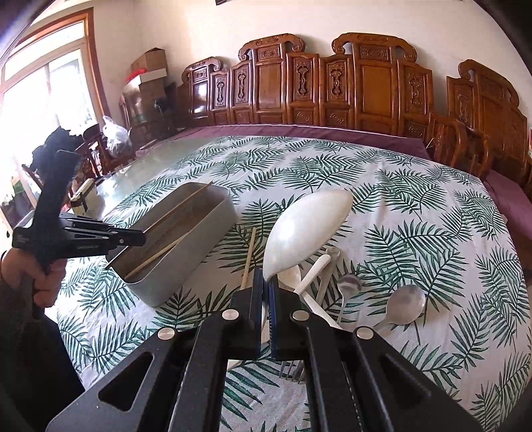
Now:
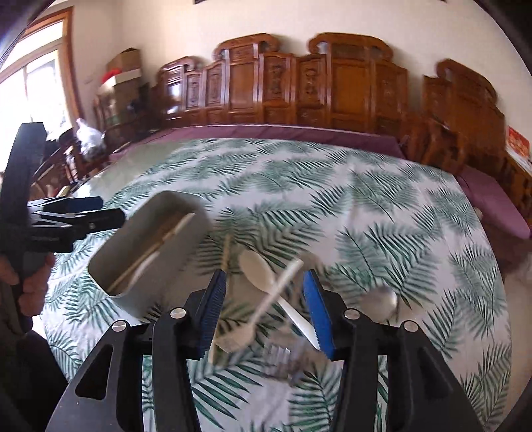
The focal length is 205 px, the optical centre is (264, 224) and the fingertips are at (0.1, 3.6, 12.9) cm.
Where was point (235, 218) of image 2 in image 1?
[261, 212]
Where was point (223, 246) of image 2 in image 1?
[248, 239]
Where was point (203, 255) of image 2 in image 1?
[227, 247]
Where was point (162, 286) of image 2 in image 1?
[182, 277]
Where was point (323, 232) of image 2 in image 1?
[352, 229]
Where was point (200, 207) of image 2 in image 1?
[226, 200]
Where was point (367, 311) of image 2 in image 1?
[394, 311]
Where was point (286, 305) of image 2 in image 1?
[311, 301]
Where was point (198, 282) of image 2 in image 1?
[220, 274]
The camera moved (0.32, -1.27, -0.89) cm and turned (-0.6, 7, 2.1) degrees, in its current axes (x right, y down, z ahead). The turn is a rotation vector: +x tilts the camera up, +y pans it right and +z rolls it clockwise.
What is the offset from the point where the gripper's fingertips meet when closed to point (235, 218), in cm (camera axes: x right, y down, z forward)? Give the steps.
Same point in image 1: (261, 212)
Lens distortion: small
Corrected for the turn = (261, 212) rotated by (0.6, -7, -2.1) degrees = (235, 210)
Disparity in y = 210 - 218 = -8 px, too small to triangulate
Depth by eye ≈ 35.0 cm
Right of the camera ≈ -5.1 cm
Down from the camera ≈ -1.0 cm
Offset = (right, down, depth) - fingertips = (-5.1, -1.0, 35.0) - (0.1, 3.6, 12.9) = (-5.2, -4.6, 22.1) cm
Between the fingers? no
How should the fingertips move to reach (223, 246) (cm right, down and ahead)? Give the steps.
Same point in image 1: (248, 239)
Lens distortion: small
Corrected for the turn = (248, 239) rotated by (0.6, -7, -2.1) degrees = (223, 238)
Disparity in y = 238 - 246 = -8 px, too small to triangulate
Depth by eye ≈ 30.3 cm
Right of the camera ≈ -6.2 cm
Down from the camera ≈ 3.4 cm
Offset = (right, down, depth) - fingertips = (-6.2, 3.4, 30.3) - (0.1, 3.6, 12.9) = (-6.3, -0.2, 17.4) cm
Between the fingers? no
